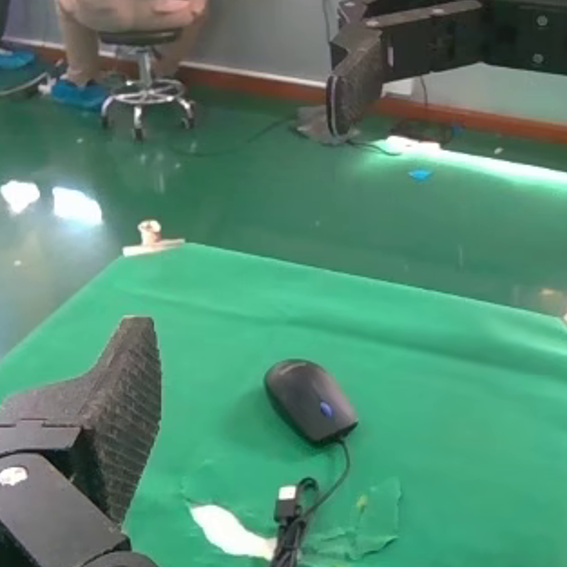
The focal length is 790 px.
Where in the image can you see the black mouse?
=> (310, 401)
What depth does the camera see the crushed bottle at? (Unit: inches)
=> I can't spot any crushed bottle.
